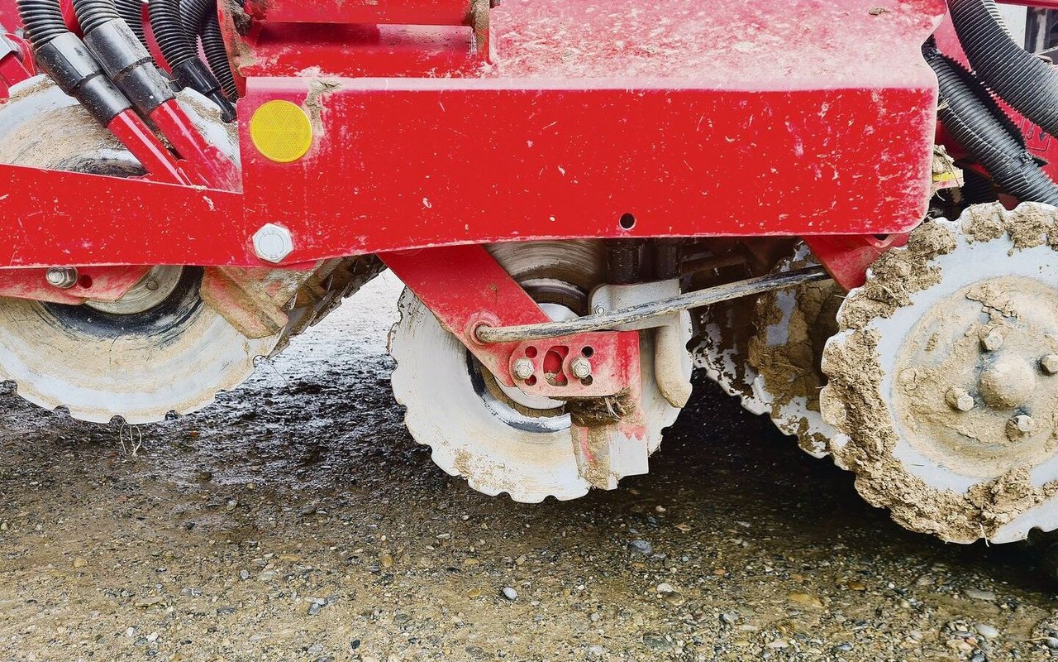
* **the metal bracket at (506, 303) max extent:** 0.36 m
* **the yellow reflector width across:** 0.07 m
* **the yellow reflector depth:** 1.17 m
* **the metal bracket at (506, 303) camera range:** 1.39 m
